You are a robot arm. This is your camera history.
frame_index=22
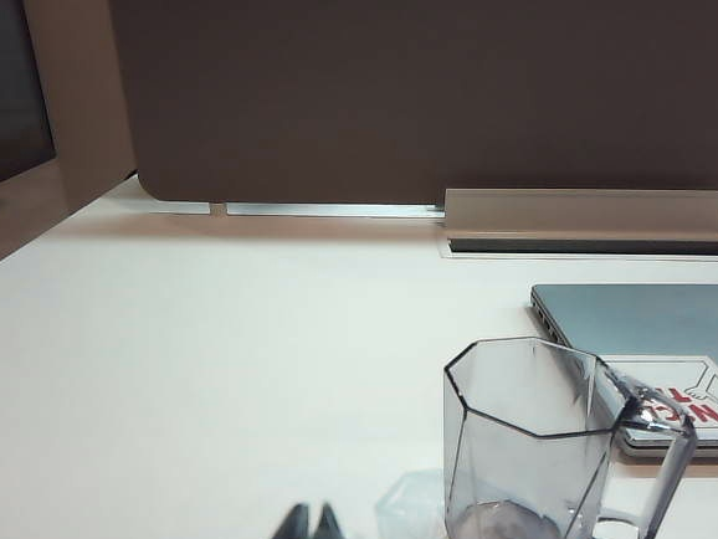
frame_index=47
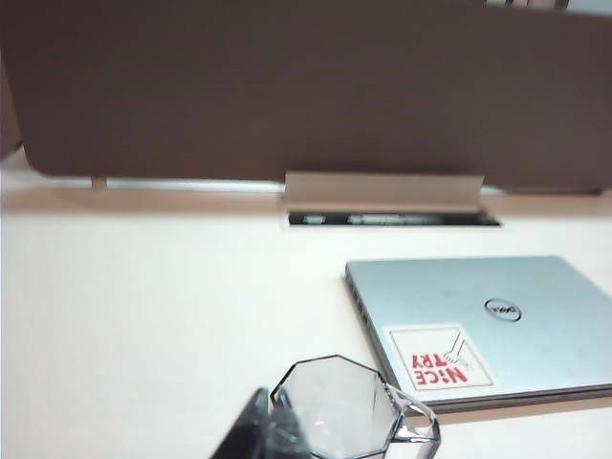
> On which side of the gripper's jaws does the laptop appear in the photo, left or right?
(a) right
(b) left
a
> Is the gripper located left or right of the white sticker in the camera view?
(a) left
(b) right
a
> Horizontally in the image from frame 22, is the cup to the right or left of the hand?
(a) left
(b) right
b
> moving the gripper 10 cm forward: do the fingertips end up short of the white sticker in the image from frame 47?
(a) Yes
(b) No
a
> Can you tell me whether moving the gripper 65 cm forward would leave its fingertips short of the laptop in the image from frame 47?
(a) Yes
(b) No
b
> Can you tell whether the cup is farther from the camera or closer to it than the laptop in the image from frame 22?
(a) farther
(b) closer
b
